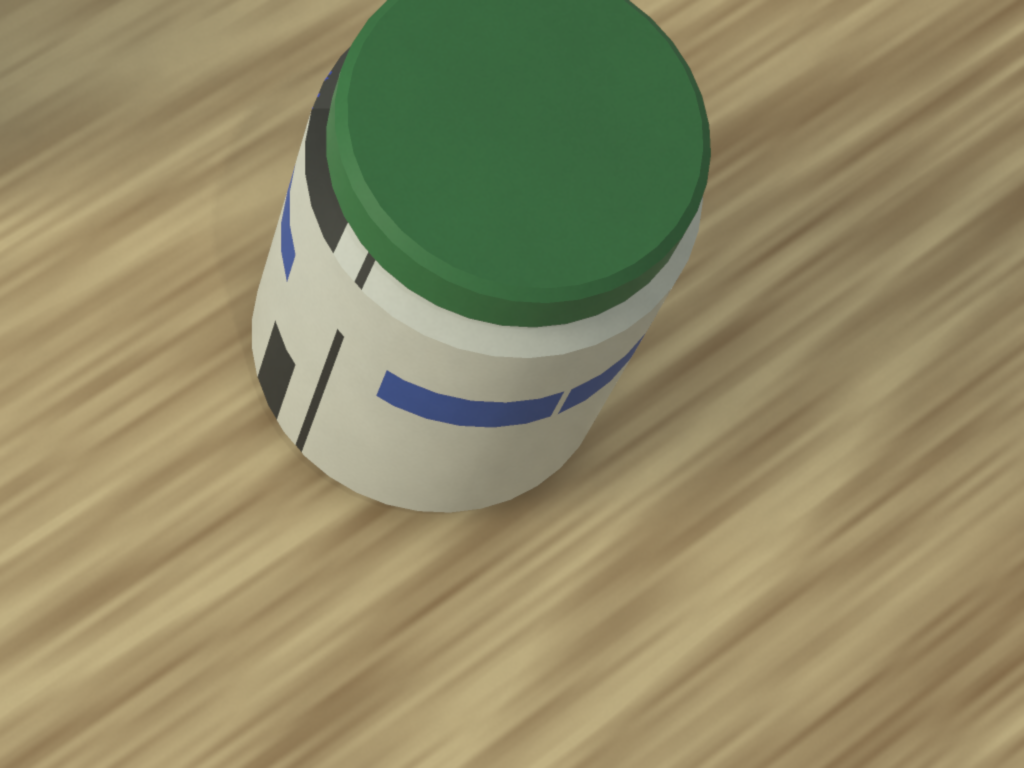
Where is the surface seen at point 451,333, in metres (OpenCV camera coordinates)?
(-0.011, -0.009, 0.580)

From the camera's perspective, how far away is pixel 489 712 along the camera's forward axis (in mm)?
648

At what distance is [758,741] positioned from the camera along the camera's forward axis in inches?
25.87

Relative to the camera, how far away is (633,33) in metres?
0.590

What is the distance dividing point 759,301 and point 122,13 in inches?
5.99

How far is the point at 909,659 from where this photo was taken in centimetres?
67.1

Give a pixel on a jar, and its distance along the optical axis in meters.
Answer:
[477, 242], 0.567 meters

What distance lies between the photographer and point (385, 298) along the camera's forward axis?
22.85 inches

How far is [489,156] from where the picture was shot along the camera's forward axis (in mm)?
574

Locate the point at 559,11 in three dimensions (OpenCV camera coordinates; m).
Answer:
(0.009, -0.069, 0.589)

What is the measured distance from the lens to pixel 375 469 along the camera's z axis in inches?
25.24

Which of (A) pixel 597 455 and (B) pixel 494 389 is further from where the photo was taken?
(A) pixel 597 455

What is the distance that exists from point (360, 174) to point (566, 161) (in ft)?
0.125

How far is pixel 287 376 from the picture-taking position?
63.8 cm

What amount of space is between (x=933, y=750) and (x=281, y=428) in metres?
0.151

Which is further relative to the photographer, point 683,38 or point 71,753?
point 683,38

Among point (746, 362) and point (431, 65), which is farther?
point (746, 362)

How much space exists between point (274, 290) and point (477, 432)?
51 mm
